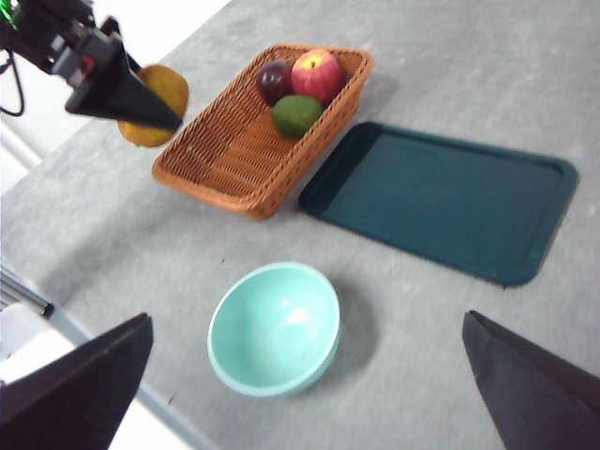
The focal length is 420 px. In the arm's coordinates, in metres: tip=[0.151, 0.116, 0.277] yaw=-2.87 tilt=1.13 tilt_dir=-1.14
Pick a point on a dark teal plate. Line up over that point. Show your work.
Dark teal plate: pixel (441, 201)
Going straight down, the gripper lands: below the picture
Gap right in the picture: about 0.069 m
Gap up in the picture: about 0.260 m
Picture right, in the arm's axes = (cos(yaw), sin(yaw)) = (cos(-2.87), sin(-2.87)) = (-0.963, -0.268)
Picture up, in the arm's axes = (-sin(yaw), cos(yaw)) = (0.268, -0.963)
Move = gap right * picture right + gap up * picture up = 0.069 * (-0.963, -0.268) + 0.260 * (0.268, -0.963) = (0.003, -0.269) m
Goal = tip + move = (0.151, 0.116) + (0.003, -0.269) = (0.154, -0.153) m
Distance to move = sqrt(0.003^2 + (-0.269)^2) = 0.269 m
Lined up already (within 0.02 m)? 0.269 >= 0.02, so no
